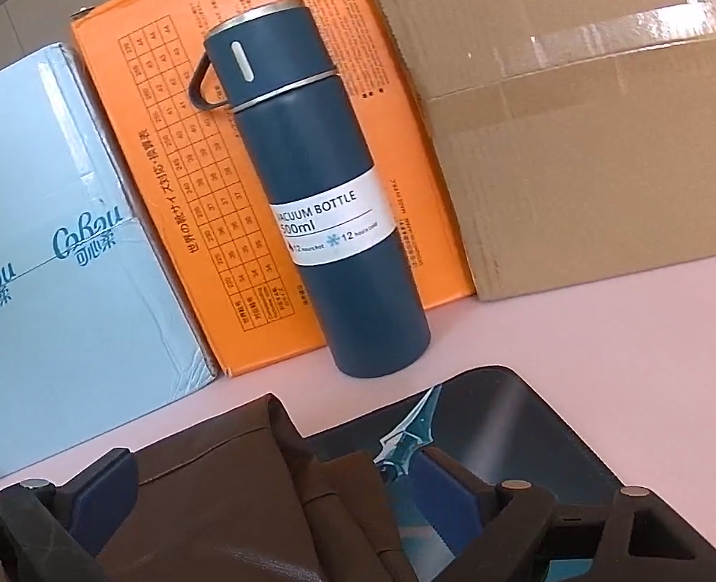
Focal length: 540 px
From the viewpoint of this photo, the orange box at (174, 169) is 353mm away.
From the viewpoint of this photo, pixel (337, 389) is 342mm away.
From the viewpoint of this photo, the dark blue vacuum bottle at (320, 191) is 296mm away.
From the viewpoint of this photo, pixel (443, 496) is 114mm away.
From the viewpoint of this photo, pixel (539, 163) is 323mm away.
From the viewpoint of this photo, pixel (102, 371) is 372mm away.
